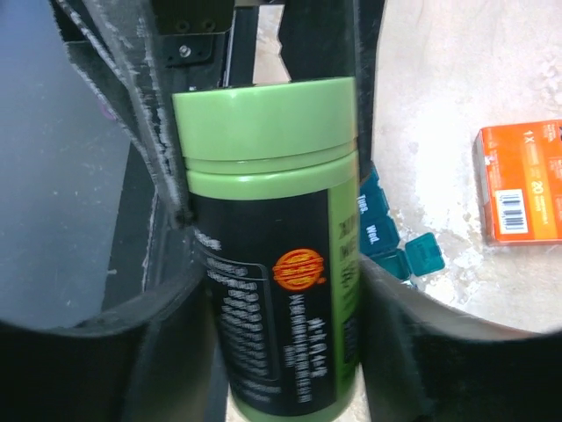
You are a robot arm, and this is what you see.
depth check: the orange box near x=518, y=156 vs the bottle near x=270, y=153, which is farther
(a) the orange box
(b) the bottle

a

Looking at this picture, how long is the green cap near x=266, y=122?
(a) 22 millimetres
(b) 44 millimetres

b

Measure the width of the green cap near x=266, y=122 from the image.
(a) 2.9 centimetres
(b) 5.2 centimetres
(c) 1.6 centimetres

c

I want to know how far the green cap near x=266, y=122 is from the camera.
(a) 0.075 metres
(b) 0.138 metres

a

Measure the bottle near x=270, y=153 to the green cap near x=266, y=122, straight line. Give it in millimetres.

7 millimetres

